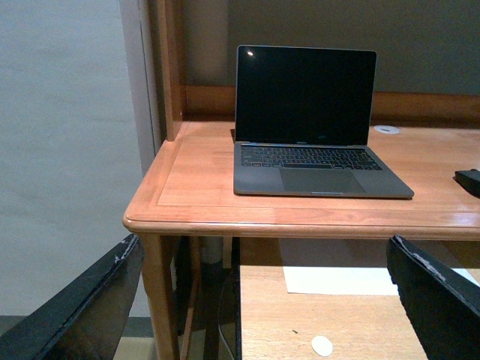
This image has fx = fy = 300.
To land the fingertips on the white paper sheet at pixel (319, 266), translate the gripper 103 mm to the right, 239 mm down and 227 mm forward.
